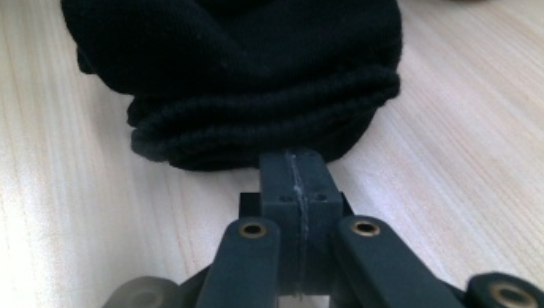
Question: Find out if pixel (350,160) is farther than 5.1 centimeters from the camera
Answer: yes

